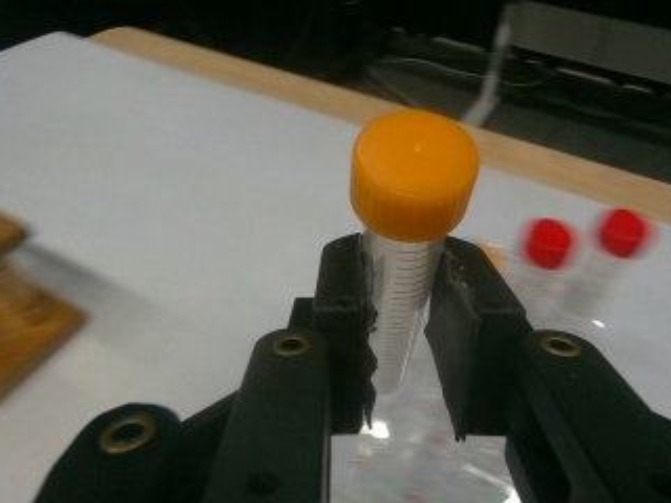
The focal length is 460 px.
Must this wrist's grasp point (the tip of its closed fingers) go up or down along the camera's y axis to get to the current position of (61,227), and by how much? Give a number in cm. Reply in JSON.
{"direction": "up", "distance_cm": 2.5}

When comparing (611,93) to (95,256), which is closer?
(95,256)

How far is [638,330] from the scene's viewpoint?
0.977 ft

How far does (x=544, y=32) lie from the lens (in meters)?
1.51

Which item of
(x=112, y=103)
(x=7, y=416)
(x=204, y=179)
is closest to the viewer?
(x=7, y=416)

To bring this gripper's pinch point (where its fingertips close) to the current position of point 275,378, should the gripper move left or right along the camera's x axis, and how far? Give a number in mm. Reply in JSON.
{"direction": "left", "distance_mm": 22}

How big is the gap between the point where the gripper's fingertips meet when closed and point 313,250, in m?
0.23

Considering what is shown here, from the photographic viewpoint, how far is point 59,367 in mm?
274

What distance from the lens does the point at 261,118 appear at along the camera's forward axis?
47.4 cm

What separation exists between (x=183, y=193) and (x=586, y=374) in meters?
0.37

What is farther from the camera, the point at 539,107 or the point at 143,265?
the point at 539,107

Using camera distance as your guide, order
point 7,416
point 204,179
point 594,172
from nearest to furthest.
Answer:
point 7,416 → point 204,179 → point 594,172

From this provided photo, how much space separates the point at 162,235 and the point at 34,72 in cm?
33.7

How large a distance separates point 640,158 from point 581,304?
1649 millimetres

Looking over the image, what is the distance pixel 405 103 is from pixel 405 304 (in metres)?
1.75

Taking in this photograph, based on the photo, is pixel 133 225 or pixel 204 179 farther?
pixel 204 179

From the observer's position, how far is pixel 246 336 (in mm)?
291

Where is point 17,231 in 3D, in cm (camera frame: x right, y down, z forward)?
(-15.8, -1.0, 23.3)

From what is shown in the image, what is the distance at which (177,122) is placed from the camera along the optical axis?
46.3 cm

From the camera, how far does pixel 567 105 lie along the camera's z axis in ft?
5.78

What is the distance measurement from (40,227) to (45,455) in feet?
0.61

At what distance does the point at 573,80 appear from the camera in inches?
75.03

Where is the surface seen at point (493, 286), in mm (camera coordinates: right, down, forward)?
(28, 6, 79)

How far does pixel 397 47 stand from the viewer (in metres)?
2.07

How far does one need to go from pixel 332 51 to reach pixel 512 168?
132.1 centimetres

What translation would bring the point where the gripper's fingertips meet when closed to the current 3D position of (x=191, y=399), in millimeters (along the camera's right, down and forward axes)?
(-94, 77, 149)

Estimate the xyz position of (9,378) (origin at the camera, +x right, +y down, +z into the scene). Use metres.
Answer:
(-0.180, 0.070, 0.258)
